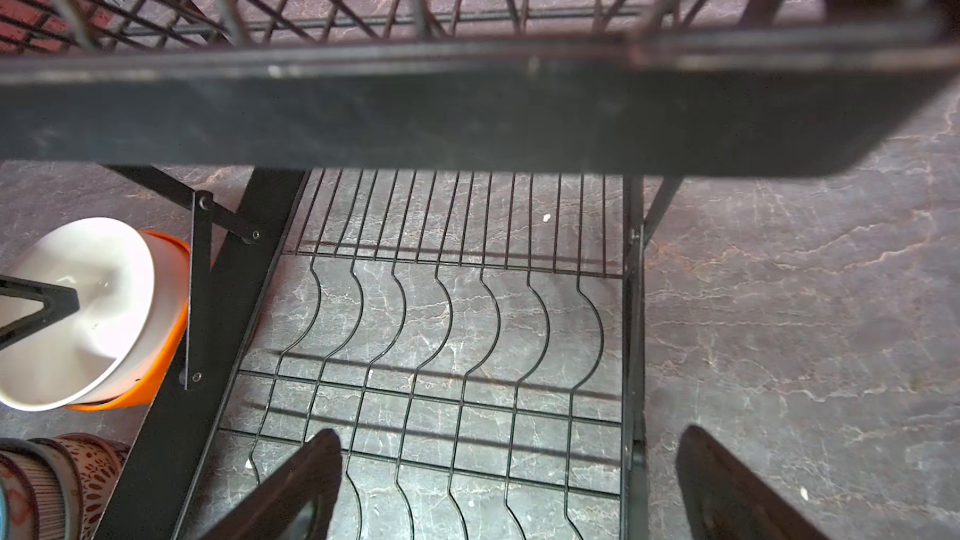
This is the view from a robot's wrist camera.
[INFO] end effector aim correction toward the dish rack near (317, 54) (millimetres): left 20, up 88
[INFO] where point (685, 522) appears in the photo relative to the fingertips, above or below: below
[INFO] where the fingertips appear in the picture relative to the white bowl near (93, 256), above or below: below
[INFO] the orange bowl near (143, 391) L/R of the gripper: left
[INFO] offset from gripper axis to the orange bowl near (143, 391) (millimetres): left 234, down 92
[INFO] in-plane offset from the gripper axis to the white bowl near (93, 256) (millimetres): left 268, down 20
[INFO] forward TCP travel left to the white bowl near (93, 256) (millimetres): 140
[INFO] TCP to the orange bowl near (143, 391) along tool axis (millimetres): 103
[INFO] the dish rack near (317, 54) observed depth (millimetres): 38
